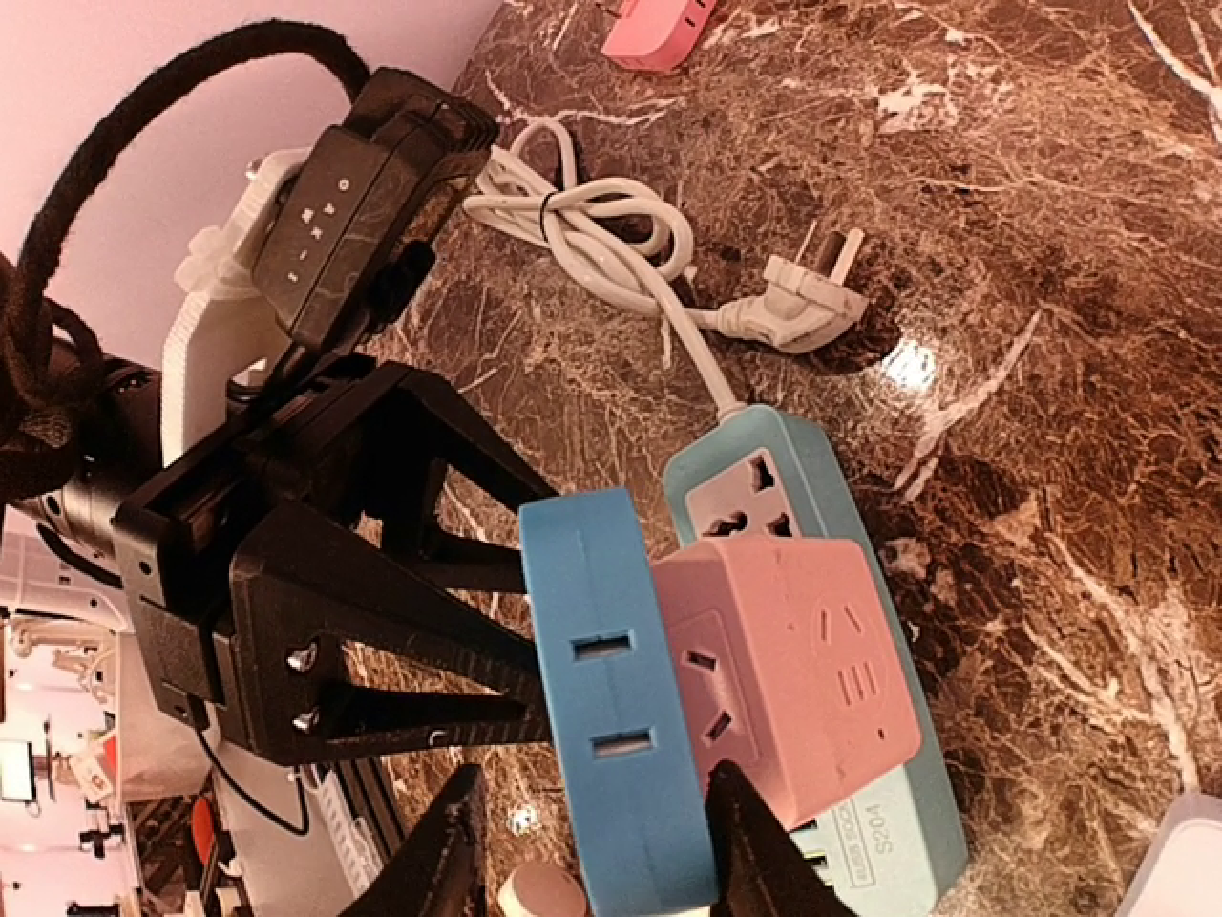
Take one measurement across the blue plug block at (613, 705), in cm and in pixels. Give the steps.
Physical size ≈ 1.7 cm
Endpoints: (551, 719), (678, 691)
Size in pixels = √((678 − 551)² + (719 − 691)²) = 130 px
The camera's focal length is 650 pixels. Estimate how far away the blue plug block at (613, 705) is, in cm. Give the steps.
Depth = focal length × physical size / size in pixels = 650 × 1.7 / 130 = 8.5 cm
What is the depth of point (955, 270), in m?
0.179
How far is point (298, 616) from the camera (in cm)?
10.8
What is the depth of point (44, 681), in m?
2.485
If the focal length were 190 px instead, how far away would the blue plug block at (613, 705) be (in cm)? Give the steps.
Depth = focal length × physical size / size in pixels = 190 × 1.7 / 130 = 2.5 cm
